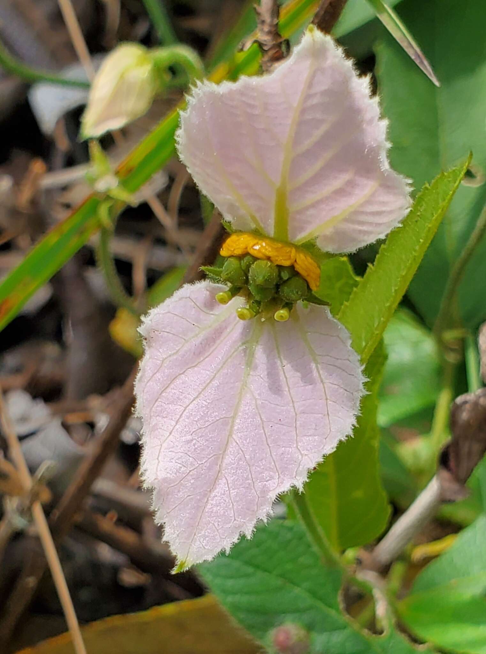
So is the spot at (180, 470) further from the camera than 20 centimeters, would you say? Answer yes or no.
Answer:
No
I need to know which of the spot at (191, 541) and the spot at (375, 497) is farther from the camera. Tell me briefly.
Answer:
The spot at (375, 497).
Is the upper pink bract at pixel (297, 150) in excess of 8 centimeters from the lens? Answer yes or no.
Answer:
Yes
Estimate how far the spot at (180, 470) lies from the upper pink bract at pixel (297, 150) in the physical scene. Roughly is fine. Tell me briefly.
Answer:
The distance is about 4 centimeters.
